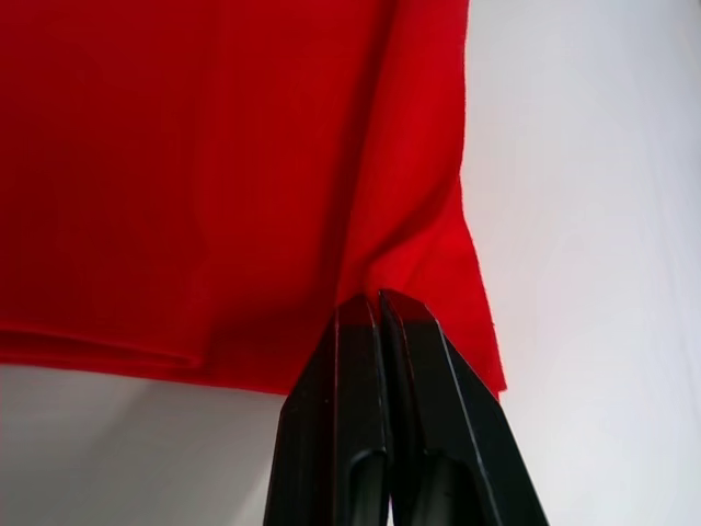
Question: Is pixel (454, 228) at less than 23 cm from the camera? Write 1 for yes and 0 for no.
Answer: 1

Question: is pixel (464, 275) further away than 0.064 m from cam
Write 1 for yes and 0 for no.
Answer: 1

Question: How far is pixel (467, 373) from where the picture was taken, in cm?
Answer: About 6.6 cm from the camera.

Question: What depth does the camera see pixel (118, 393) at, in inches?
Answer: Maybe 3.2 in.

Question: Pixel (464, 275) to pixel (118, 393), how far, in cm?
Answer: About 9.0 cm, straight-line.

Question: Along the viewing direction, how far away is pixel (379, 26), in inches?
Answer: It's roughly 5.4 in from the lens.

